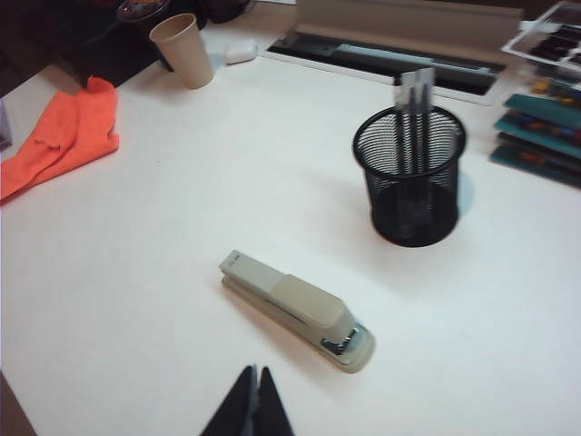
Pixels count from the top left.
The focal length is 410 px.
lens-to-orange cloth at (60,137) distance: 0.655 metres.
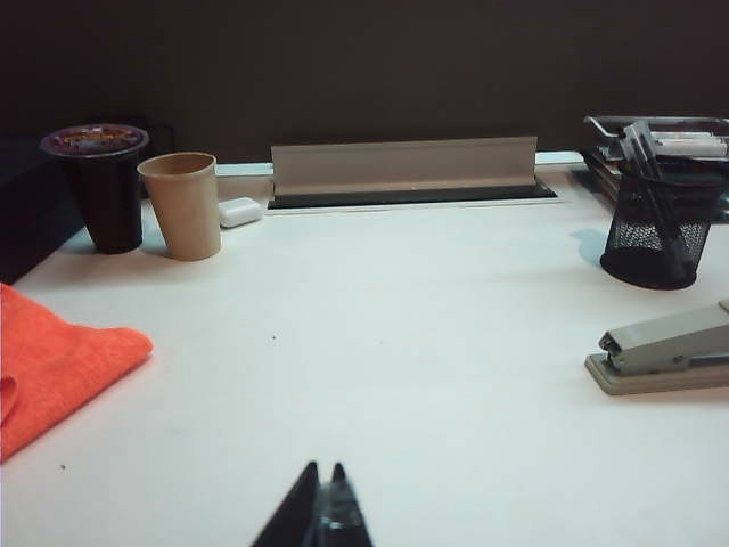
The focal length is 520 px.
lens-to-pixel (81,89) distance: 0.684 metres.
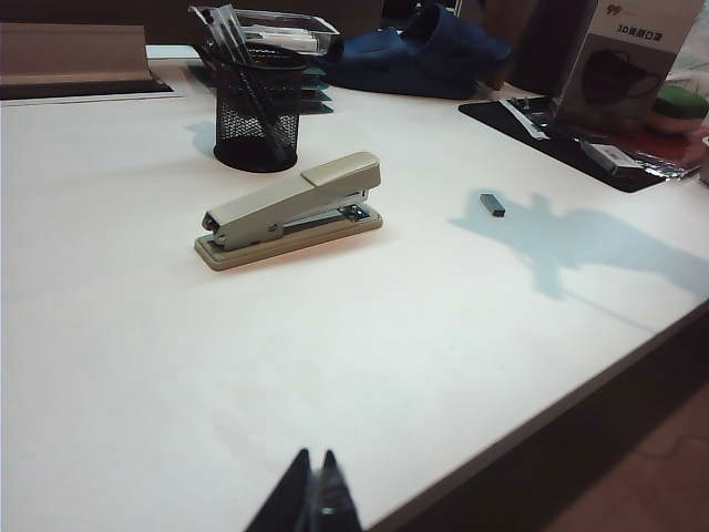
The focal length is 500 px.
lens-to-pixel (587,381) distance: 0.325 metres.
